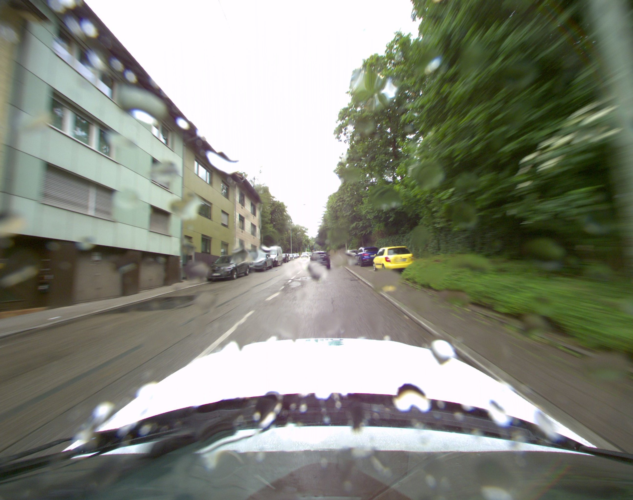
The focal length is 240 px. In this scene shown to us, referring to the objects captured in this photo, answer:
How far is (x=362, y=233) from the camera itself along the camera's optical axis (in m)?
33.9

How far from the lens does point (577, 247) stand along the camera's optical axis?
379cm

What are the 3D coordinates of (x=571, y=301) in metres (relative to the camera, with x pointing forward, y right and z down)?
(3.37, 3.57, 0.74)

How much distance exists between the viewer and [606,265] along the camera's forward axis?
5.15 meters

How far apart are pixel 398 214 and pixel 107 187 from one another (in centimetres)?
1718

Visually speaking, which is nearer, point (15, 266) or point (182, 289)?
point (15, 266)

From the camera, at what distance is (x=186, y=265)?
15913 millimetres

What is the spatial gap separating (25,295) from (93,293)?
2.07 meters

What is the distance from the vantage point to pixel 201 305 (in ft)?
23.7

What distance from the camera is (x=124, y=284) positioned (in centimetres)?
1070

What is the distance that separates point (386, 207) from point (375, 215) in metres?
3.03

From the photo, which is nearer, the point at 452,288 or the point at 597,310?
the point at 597,310

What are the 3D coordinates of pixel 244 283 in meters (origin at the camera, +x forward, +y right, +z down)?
(12.19, -3.91, 1.78)

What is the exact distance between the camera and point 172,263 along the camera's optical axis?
13.9 m

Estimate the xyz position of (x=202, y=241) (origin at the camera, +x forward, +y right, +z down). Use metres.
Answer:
(18.56, -9.28, -0.57)

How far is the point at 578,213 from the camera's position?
3719mm

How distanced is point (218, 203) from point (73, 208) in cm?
1207

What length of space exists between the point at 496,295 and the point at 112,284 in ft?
44.9

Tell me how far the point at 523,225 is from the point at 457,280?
2299 millimetres

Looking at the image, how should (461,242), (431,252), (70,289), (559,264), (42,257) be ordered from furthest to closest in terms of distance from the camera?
(431,252) → (461,242) → (70,289) → (42,257) → (559,264)

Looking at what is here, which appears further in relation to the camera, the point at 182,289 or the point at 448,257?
the point at 182,289

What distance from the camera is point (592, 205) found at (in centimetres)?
338

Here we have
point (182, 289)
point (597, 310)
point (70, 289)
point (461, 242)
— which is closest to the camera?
point (597, 310)
